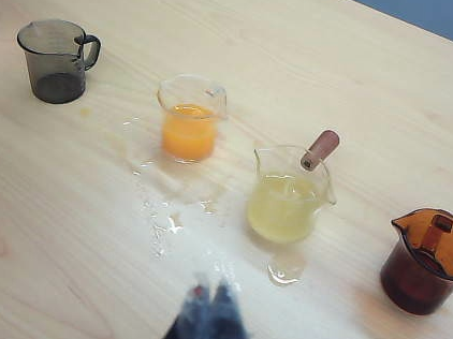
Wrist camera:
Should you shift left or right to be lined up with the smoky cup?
Left.
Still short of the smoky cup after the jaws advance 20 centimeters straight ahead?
Yes.
